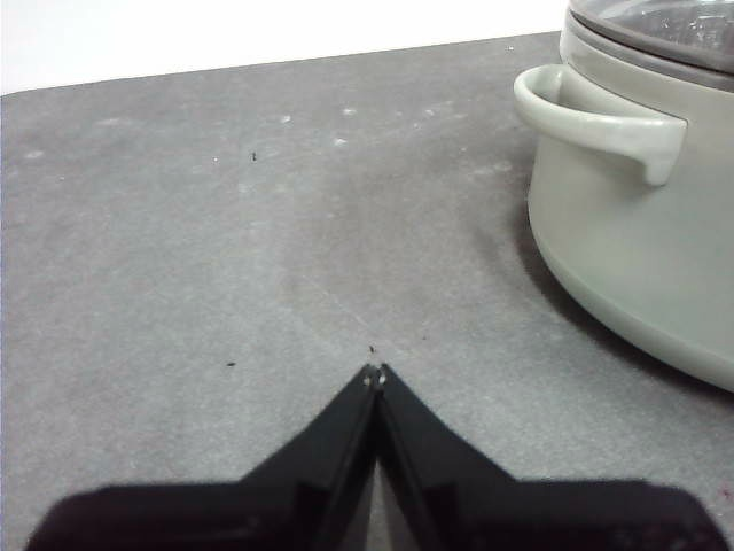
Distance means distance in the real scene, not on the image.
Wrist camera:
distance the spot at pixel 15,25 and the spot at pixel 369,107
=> Approximately 0.457m
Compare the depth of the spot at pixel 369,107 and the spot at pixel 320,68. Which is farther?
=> The spot at pixel 320,68
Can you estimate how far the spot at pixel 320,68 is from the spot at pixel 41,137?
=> Approximately 0.323m
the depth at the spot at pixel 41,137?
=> Approximately 0.530m
